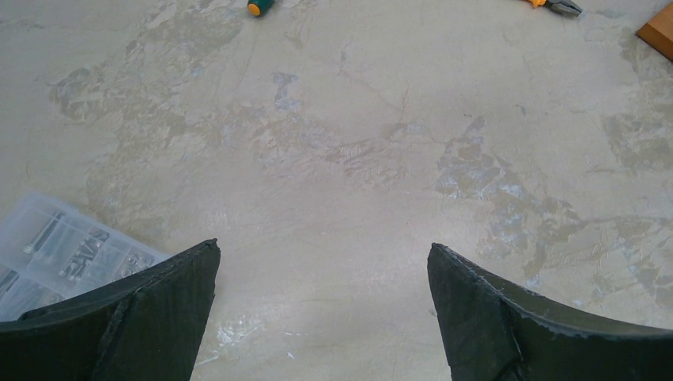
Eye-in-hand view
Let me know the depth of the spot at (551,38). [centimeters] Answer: Roughly 45.7 cm.
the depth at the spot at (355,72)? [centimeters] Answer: Roughly 43.3 cm.
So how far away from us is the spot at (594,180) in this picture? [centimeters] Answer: Roughly 39.1 cm.
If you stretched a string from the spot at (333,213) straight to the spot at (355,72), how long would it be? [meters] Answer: Roughly 0.187 m.
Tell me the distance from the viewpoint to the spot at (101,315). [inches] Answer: Roughly 2.9 in.
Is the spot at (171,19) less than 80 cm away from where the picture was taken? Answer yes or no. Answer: Yes.
